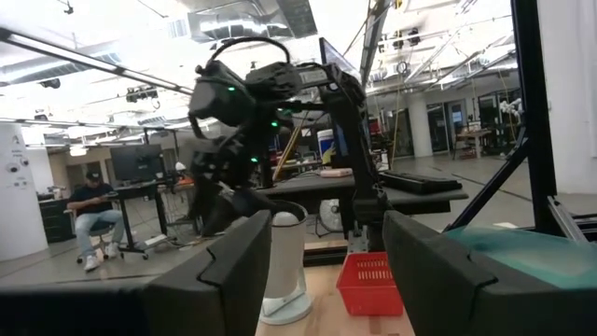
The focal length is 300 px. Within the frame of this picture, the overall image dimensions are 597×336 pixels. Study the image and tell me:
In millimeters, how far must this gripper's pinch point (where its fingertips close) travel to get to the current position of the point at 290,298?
463

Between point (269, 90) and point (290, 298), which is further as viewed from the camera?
point (290, 298)

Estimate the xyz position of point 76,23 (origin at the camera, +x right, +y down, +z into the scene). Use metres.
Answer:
(-2.252, -1.463, 3.021)

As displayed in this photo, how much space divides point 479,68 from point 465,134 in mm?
936

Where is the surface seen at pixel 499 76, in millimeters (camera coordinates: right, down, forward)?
(2758, -1298, 4184)

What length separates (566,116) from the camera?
286.3 centimetres

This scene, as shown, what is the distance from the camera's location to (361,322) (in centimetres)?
43.9

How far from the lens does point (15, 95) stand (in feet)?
12.839

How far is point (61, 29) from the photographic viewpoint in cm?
304.5

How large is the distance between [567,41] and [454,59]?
5.307 ft

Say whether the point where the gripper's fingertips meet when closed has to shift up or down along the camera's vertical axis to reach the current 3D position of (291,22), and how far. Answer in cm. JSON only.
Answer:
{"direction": "up", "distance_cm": 166.4}

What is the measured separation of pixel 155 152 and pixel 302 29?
2.303m

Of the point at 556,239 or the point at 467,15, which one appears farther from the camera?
the point at 467,15

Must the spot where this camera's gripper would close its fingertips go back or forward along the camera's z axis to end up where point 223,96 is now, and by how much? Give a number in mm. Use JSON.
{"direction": "forward", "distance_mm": 268}

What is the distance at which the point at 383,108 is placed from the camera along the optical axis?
437.8 centimetres

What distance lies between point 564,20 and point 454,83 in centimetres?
160.4

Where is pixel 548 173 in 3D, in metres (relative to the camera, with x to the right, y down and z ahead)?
(0.505, 0.007, 0.615)

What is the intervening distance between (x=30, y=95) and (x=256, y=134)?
5114 millimetres

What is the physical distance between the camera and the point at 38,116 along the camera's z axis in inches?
160.43

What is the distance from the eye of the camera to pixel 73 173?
422.0cm

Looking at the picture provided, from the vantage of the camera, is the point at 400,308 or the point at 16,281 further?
the point at 16,281

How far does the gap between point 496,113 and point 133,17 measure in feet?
15.331

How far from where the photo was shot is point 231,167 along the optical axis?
1.375ft

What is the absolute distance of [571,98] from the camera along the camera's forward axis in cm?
281.7

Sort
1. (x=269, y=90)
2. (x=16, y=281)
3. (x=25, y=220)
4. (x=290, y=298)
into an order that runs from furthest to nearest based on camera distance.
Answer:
(x=25, y=220)
(x=16, y=281)
(x=290, y=298)
(x=269, y=90)

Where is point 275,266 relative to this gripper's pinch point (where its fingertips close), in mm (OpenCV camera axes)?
(-54, 148, 415)

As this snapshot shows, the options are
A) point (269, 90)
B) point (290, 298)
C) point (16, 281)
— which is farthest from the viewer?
point (16, 281)
